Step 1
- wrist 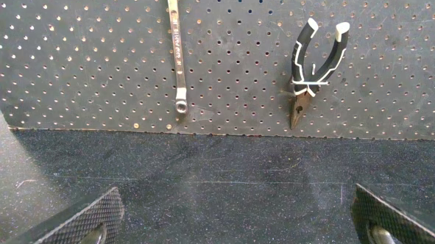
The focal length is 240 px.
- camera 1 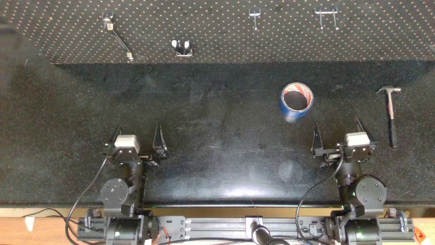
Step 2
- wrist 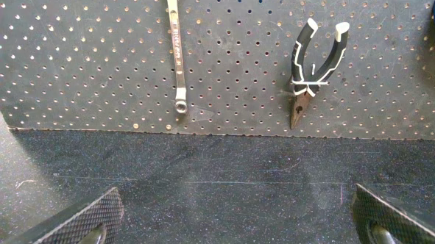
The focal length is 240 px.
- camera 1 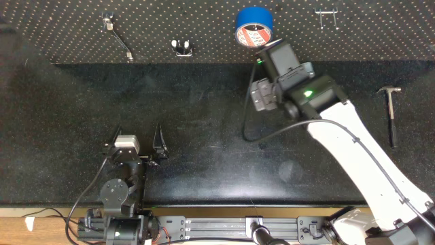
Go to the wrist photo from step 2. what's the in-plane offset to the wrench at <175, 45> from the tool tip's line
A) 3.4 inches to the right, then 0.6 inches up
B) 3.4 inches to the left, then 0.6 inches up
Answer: B
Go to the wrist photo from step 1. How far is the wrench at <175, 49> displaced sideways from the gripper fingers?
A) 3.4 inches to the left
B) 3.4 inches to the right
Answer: A
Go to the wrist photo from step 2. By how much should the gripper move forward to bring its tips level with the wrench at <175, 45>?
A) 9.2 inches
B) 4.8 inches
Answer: A
